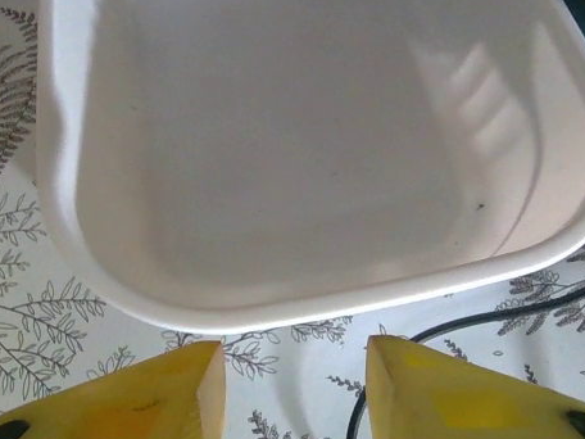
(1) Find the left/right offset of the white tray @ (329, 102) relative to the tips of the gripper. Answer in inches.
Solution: right by 0.6
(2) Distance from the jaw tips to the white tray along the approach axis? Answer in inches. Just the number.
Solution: 5.5
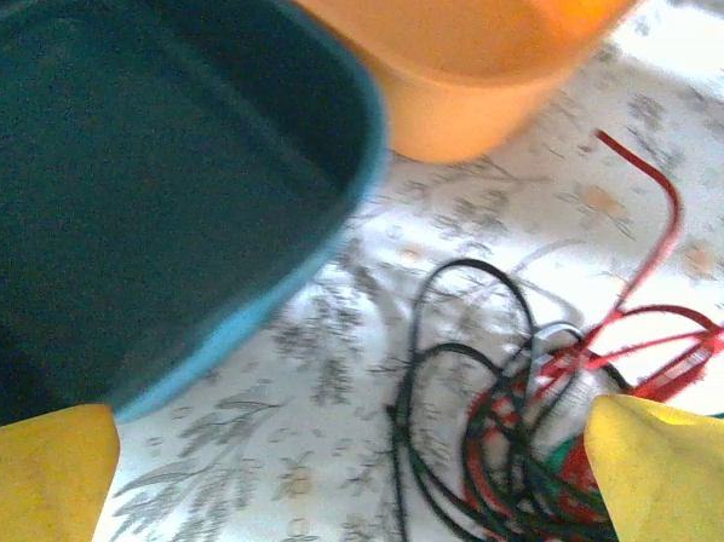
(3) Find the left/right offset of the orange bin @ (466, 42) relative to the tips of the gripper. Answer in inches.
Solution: right by 2.5
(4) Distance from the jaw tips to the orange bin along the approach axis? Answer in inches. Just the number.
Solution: 7.9
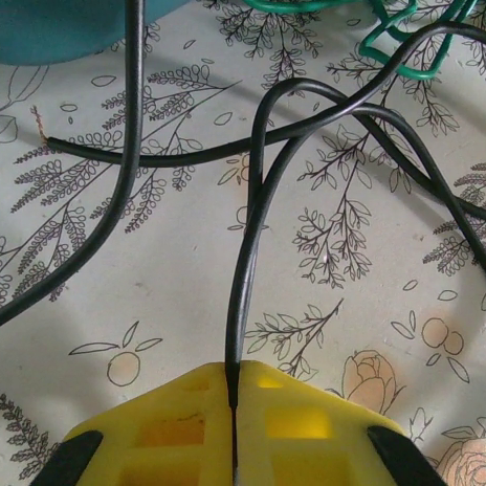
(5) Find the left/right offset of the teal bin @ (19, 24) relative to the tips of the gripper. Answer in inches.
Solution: left by 2.0
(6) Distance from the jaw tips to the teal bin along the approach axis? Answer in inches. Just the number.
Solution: 1.5
